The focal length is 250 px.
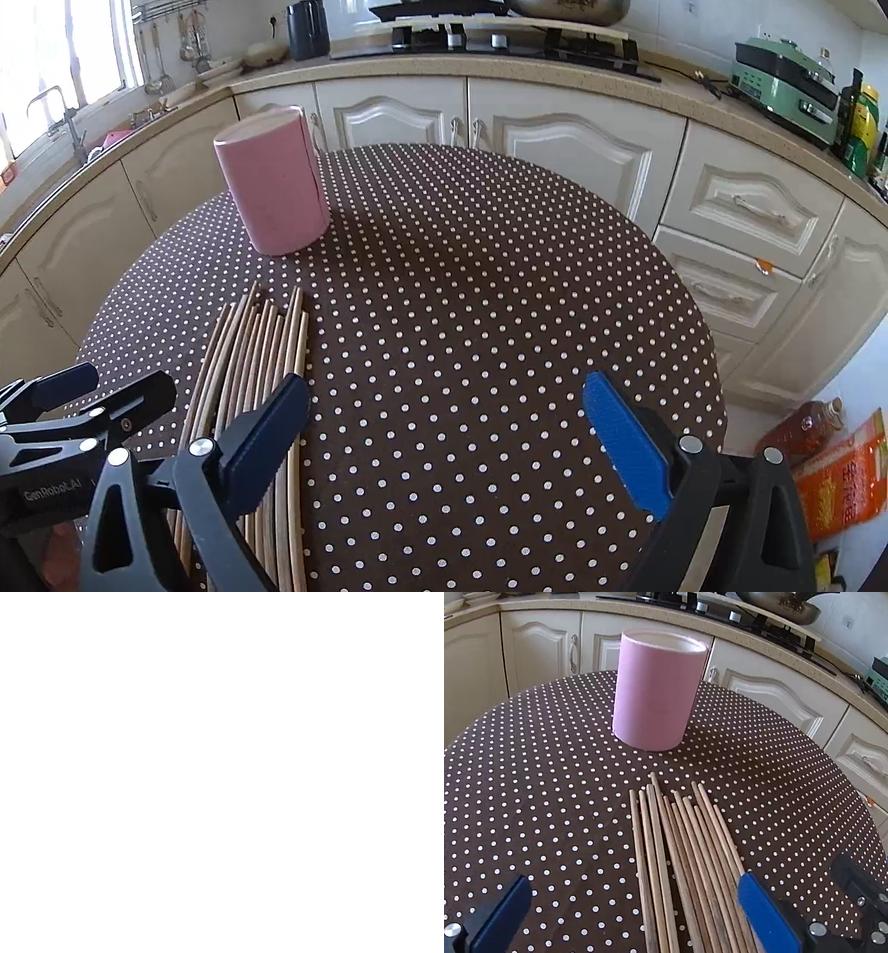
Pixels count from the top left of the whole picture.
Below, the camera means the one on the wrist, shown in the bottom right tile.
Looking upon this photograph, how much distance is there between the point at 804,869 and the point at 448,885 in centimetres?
28.8

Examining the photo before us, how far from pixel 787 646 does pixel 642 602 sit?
45.5 centimetres

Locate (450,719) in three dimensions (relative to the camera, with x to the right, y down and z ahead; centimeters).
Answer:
(-79.9, -23.8, 68.4)

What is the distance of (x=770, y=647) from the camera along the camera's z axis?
0.570m

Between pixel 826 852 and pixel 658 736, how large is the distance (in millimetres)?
210

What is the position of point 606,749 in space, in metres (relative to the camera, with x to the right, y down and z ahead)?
(-0.058, -0.024, 0.245)

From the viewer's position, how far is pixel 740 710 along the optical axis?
1.255ft

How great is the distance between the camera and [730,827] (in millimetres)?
207

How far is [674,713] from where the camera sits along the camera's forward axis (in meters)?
0.242

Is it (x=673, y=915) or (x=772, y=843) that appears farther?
(x=772, y=843)

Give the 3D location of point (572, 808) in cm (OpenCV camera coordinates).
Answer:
(-7.2, 2.7, 18.5)

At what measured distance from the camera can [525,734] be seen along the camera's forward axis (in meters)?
0.238

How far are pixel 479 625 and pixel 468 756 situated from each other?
2.786 ft

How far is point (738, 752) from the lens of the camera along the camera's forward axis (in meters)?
0.291

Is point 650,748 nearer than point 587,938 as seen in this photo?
No

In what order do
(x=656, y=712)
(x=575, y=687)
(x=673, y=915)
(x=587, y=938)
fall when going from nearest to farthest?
(x=587, y=938) → (x=673, y=915) → (x=656, y=712) → (x=575, y=687)

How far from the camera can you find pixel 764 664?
24.12 inches

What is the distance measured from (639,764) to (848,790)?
0.312m

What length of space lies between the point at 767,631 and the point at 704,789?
0.796m

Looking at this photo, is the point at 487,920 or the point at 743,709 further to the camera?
the point at 743,709

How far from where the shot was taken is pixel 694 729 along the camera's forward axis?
1.000 feet

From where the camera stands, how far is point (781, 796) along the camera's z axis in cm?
25.5

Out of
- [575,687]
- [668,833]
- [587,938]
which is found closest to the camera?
[587,938]
